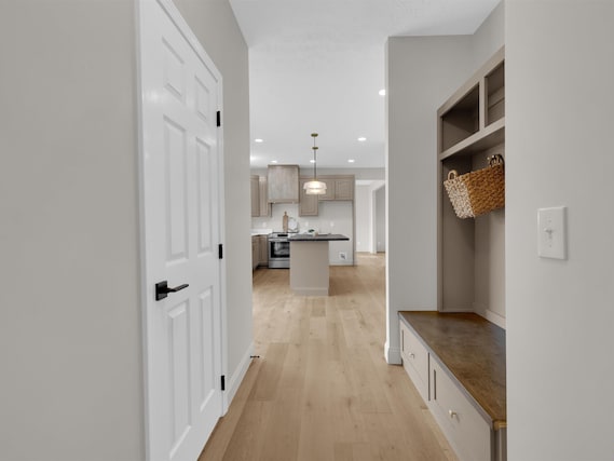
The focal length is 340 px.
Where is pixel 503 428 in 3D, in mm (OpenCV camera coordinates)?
(727, 729, 1218)

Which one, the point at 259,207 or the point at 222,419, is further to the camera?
the point at 259,207

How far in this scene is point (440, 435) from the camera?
182 cm

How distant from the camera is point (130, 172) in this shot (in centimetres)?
114

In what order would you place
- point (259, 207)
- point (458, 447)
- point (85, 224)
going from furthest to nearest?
point (259, 207) → point (458, 447) → point (85, 224)

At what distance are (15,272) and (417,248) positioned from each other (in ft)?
8.40

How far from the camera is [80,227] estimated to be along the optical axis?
2.95 ft

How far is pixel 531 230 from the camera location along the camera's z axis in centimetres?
77

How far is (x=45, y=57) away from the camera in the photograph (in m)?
0.79

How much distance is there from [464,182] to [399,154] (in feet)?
2.64

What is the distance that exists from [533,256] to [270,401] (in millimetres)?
1960

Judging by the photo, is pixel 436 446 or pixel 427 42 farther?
pixel 427 42

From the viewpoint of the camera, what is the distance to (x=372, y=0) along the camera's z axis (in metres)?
2.35

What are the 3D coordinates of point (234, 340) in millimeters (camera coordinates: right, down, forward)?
(-514, 786, 2424)

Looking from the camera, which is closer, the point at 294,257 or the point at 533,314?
the point at 533,314

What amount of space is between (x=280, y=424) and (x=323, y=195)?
7262 millimetres

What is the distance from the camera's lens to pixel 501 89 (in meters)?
2.04

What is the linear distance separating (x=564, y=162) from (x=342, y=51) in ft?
9.21

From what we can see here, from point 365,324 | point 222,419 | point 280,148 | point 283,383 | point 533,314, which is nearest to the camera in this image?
point 533,314

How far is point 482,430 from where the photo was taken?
1312mm

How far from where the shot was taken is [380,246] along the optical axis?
449 inches

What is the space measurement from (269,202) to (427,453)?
7.50 meters

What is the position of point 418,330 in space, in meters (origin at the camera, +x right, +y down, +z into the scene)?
(0.76, 0.68, 2.26)
